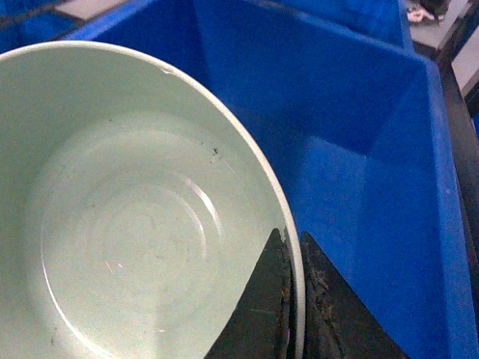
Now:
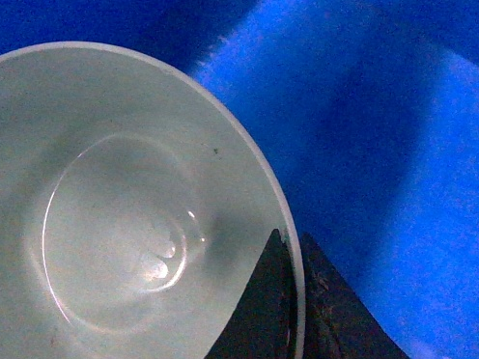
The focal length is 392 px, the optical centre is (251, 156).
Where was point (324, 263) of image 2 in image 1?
on the gripper
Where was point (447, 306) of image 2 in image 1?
hidden
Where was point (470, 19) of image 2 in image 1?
[316, 116]
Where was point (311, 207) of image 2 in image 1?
hidden
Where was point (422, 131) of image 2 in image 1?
[299, 180]
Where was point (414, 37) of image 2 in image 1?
[289, 129]
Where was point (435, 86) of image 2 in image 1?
[304, 155]
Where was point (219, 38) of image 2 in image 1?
hidden
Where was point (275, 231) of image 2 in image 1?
on the gripper
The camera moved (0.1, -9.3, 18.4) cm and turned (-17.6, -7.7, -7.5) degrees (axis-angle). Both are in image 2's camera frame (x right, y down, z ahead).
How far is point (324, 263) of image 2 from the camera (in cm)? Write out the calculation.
Same point in image 1: it moves with the camera, so can't triangulate
Depth by eye ~ 8.4 cm
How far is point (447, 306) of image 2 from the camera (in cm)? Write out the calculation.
Same point in image 1: hidden, so can't triangulate
Depth by eye ~ 25.2 cm
